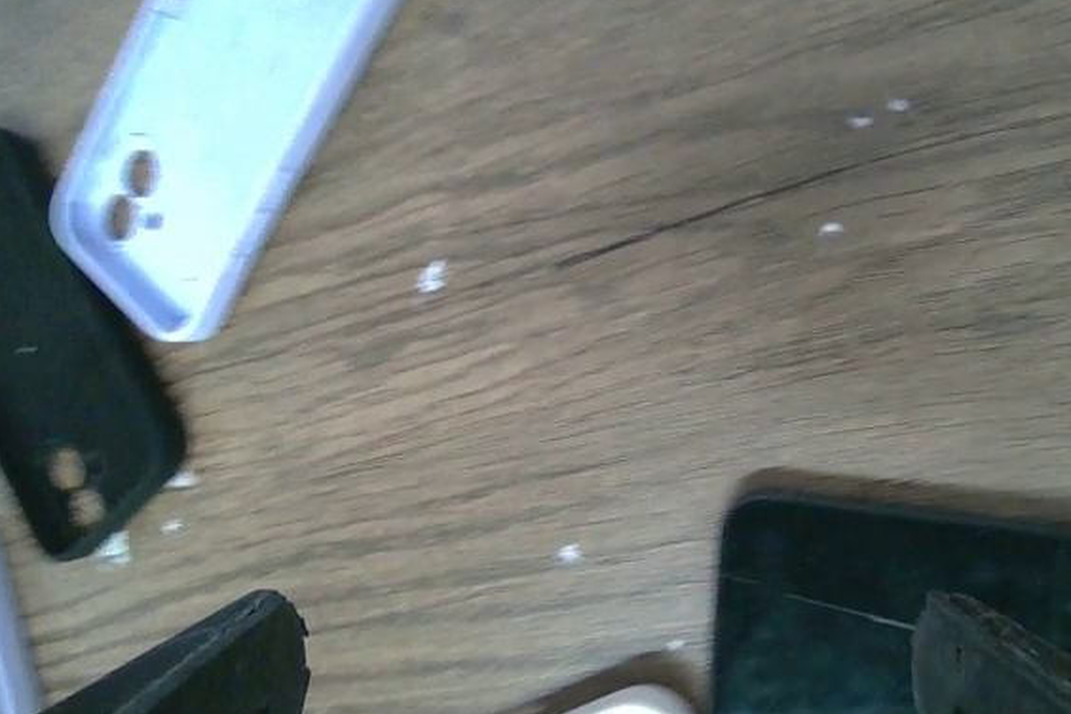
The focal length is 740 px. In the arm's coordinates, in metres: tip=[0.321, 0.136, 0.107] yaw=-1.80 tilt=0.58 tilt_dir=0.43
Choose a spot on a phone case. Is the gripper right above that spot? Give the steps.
Phone case: at (261, 21)
Spot straight below the gripper: (743, 524)
Error right in the image ≈ -0.146 m
Error up in the image ≈ 0.143 m
Image right, in the arm's axes = (cos(yaw), sin(yaw)) = (cos(-1.80), sin(-1.80)) = (-0.227, -0.974)
Image up, in the arm's axes = (-sin(yaw), cos(yaw)) = (0.974, -0.227)
Move = error right × image right + error up × image up = -0.146 × (-0.227, -0.974) + 0.143 × (0.974, -0.227) = (0.172, 0.110) m
Target = tip + move = (0.321, 0.136) + (0.172, 0.110) = (0.493, 0.246) m
Distance to move = √(0.172² + 0.110²) = 0.204 m
Lined up (within 0.02 m)? 0.204 ≥ 0.02, so no
